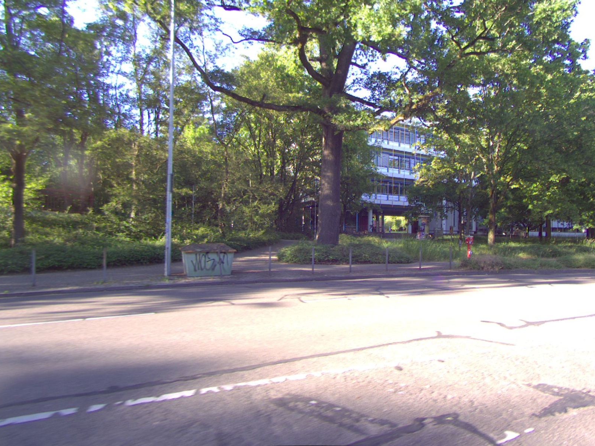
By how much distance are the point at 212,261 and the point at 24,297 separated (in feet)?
15.9

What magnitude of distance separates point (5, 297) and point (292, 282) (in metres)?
6.42

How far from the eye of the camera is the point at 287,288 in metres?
9.15

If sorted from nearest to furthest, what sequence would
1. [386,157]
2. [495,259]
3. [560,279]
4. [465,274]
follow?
[560,279] → [465,274] → [495,259] → [386,157]

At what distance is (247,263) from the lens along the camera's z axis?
14102mm

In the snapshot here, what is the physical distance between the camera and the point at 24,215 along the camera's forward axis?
606 inches

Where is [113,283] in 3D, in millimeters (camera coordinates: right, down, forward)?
(-4850, 1526, 9921)

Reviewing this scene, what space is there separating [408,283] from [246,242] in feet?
34.4

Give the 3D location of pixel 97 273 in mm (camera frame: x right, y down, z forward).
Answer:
(-5954, 1459, 11204)

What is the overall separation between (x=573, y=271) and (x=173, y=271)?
50.2 feet

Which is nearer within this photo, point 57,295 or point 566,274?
point 57,295

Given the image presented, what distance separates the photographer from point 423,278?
11.3 metres

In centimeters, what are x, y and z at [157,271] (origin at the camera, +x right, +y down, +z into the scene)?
(-443, 148, 1188)

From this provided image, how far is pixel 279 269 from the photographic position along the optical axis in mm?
12858

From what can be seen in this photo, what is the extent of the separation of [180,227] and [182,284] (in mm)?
9382

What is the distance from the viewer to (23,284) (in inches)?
367

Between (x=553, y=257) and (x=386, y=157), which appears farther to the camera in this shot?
(x=386, y=157)

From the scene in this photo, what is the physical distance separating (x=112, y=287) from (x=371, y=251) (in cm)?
1070

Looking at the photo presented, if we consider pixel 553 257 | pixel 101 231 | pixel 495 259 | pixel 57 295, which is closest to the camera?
pixel 57 295

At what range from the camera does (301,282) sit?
10279 millimetres

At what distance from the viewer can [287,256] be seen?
50.8 feet

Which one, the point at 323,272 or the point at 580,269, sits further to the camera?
the point at 580,269

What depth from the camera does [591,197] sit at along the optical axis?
26344 mm
